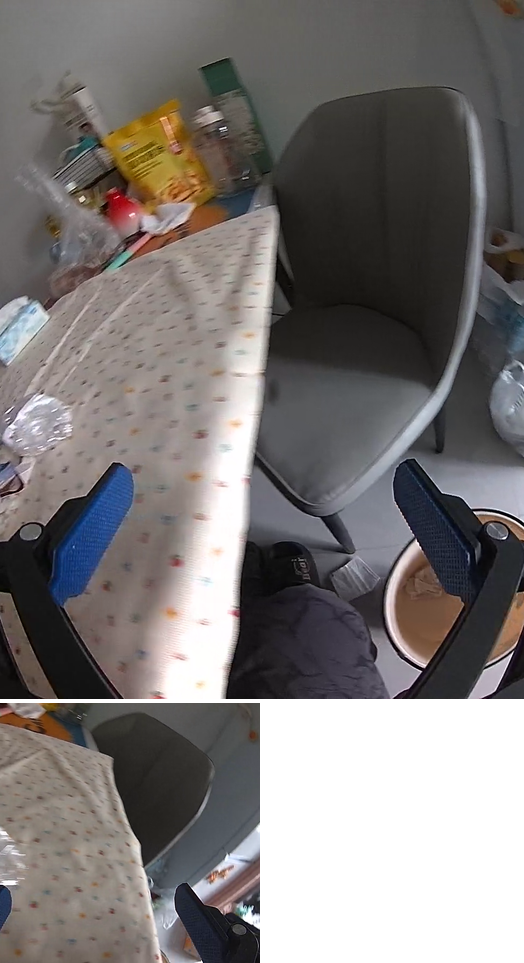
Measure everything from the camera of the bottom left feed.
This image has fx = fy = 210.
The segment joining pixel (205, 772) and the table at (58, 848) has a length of 570 mm.
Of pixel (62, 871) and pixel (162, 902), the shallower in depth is pixel (62, 871).
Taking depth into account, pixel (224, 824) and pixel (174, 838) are 518 mm apart.
